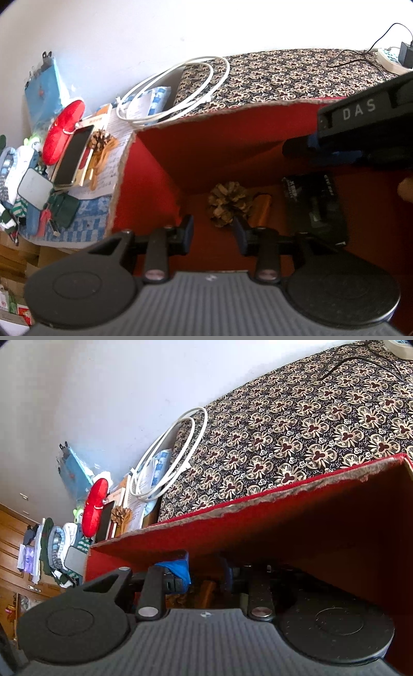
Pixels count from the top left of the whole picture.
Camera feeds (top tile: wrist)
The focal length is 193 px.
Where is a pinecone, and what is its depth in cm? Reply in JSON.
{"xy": [229, 204], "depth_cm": 19.7}
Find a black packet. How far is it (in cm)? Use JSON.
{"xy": [314, 207], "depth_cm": 18.3}
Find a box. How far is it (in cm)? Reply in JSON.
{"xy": [165, 165], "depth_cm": 19.1}
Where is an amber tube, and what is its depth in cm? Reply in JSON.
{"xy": [260, 213], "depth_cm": 20.5}
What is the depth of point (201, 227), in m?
0.218
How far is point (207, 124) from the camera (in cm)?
14.6
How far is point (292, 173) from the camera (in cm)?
20.6
